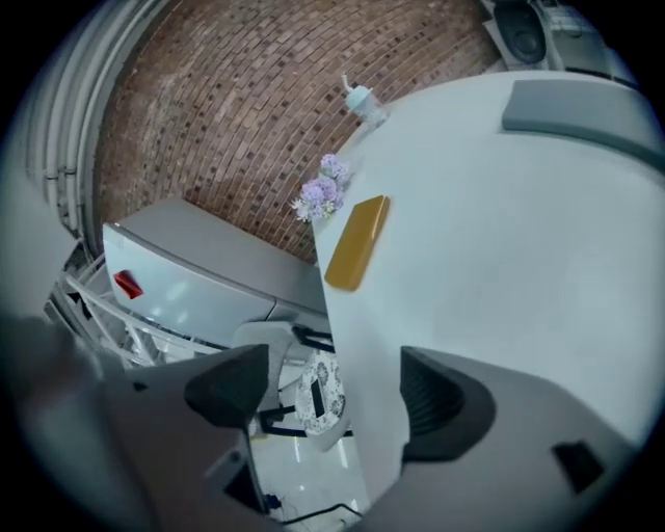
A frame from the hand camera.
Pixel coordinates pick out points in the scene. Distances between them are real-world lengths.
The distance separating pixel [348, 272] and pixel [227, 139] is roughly 1117 mm.
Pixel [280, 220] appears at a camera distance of 1083 mm.
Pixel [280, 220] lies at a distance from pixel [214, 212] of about 483 mm.
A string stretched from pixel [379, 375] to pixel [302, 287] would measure 825 mm.
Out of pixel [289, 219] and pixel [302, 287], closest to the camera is pixel [302, 287].
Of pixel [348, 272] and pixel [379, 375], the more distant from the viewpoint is pixel [348, 272].
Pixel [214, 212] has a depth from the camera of 926 mm.
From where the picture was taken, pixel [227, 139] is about 682 mm away.
